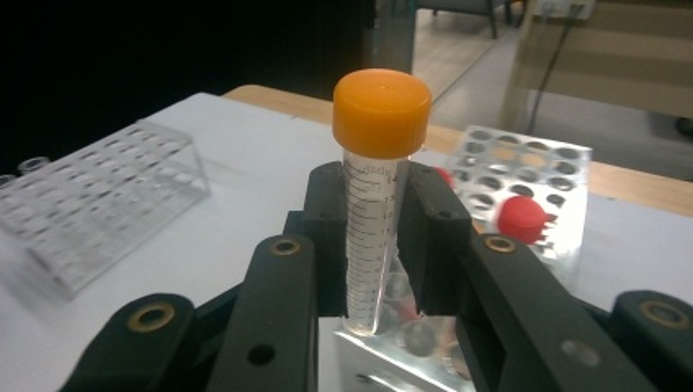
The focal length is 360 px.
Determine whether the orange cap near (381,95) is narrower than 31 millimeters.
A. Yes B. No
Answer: A. Yes
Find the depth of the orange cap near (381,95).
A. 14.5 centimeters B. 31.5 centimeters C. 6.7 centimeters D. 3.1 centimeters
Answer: C. 6.7 centimeters
